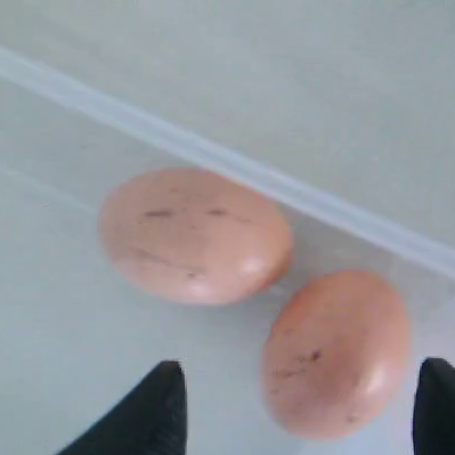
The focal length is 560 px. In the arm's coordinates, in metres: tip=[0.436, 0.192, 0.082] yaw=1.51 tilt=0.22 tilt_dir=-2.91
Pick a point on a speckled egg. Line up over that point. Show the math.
Speckled egg: at (336, 352)
Spot straight below the gripper: (308, 341)
Offset right in the image ≈ 0.008 m
Offset up in the image ≈ -0.003 m
Image right, in the arm's axes = (cos(yaw), sin(yaw)) = (cos(1.51), sin(1.51)) = (0.061, 0.998)
Image up, in the arm's axes = (-sin(yaw), cos(yaw)) = (-0.998, 0.061)
Move = offset right × image right + offset up × image up = 0.008 × (0.061, 0.998) + (-0.003) × (-0.998, 0.061) = (0.003, 0.008) m
New position = tip + move = (0.436, 0.192) + (0.003, 0.008) = (0.439, 0.200) m
Length of the move = √(0.003² + 0.008²) = 0.009 m
Lined up already (within 0.02 m)? 0.009 < 0.02, so yes
